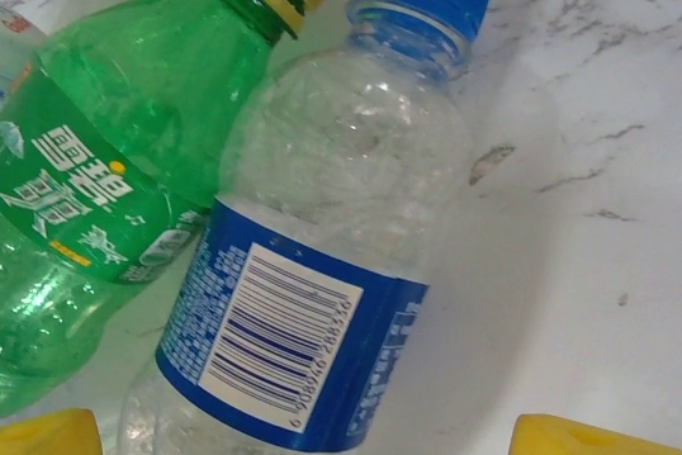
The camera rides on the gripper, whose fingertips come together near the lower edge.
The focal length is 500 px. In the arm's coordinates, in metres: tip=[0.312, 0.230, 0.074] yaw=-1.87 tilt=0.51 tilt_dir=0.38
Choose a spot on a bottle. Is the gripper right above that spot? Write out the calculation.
Bottle: at (250, 408)
Spot straight below the gripper: (321, 422)
Gap right in the picture: about -0.013 m
Gap up in the picture: about 0.002 m
Picture right, in the arm's axes = (cos(yaw), sin(yaw)) = (cos(-1.87), sin(-1.87)) = (-0.295, -0.956)
Picture up, in the arm's axes = (-sin(yaw), cos(yaw)) = (0.956, -0.295)
Move = gap right * picture right + gap up * picture up = -0.013 * (-0.295, -0.956) + 0.002 * (0.956, -0.295) = (0.006, 0.012) m
Target = tip + move = (0.312, 0.230) + (0.006, 0.012) = (0.318, 0.242) m
Length of the move = sqrt(0.006^2 + 0.012^2) = 0.013 m
Lined up (within 0.02 m)? 0.013 < 0.02, so yes
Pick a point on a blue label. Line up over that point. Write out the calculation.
Blue label: at (284, 337)
Spot straight below the gripper: (321, 422)
Gap right in the picture: about -0.007 m
Gap up in the picture: about 0.018 m
Picture right, in the arm's axes = (cos(yaw), sin(yaw)) = (cos(-1.87), sin(-1.87)) = (-0.295, -0.956)
Picture up, in the arm's axes = (-sin(yaw), cos(yaw)) = (0.956, -0.295)
Move = gap right * picture right + gap up * picture up = -0.007 * (-0.295, -0.956) + 0.018 * (0.956, -0.295) = (0.019, 0.001) m
Target = tip + move = (0.312, 0.230) + (0.019, 0.001) = (0.331, 0.231) m
Length of the move = sqrt(0.019^2 + 0.001^2) = 0.019 m
Lined up already (within 0.02 m)? 0.019 < 0.02, so yes
